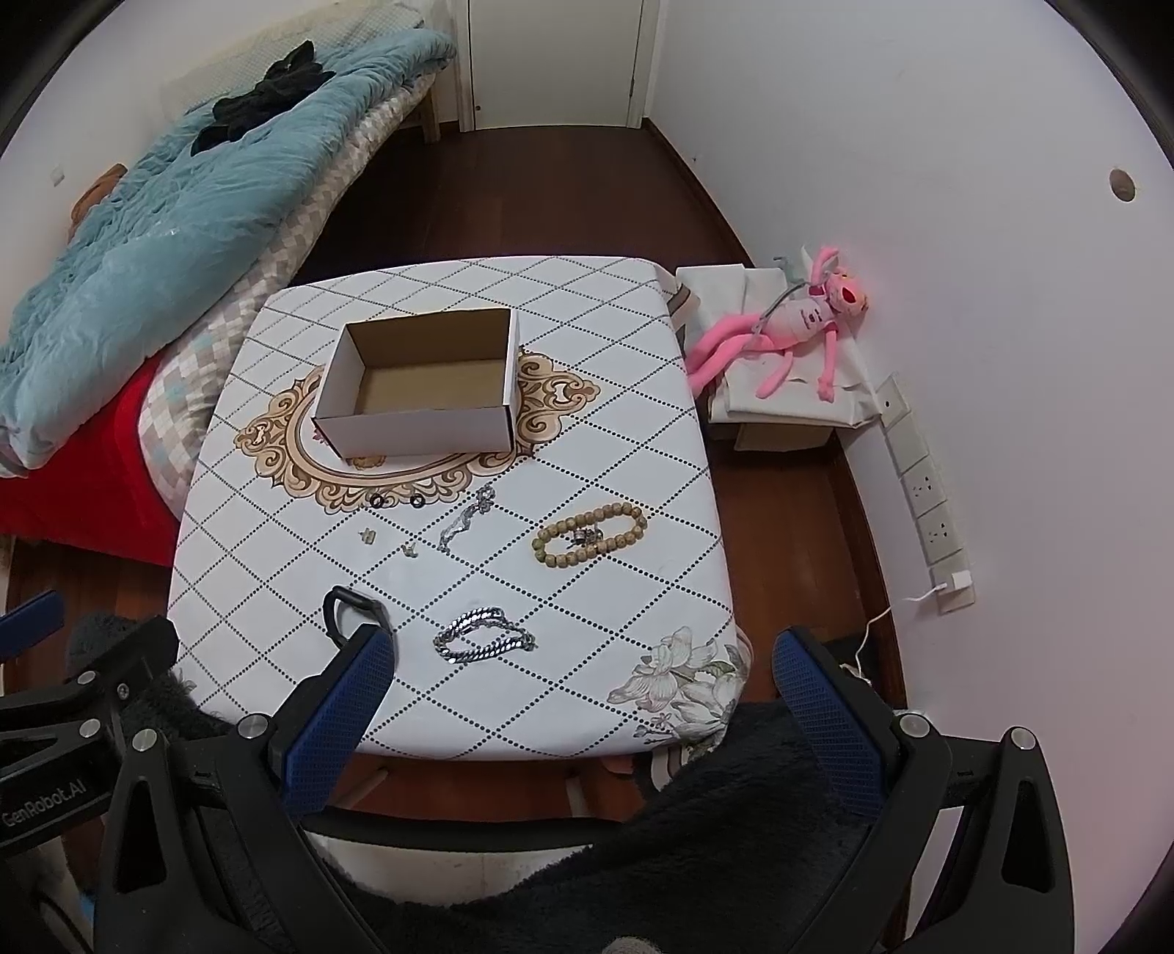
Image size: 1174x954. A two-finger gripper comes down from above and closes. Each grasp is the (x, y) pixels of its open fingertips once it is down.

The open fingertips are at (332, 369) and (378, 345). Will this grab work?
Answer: No

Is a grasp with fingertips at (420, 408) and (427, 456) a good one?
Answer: Yes

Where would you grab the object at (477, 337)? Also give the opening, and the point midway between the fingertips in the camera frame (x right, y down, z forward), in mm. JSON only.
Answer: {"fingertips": [[494, 381], [533, 382]], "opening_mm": 35, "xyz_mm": [-62, -104, 393]}

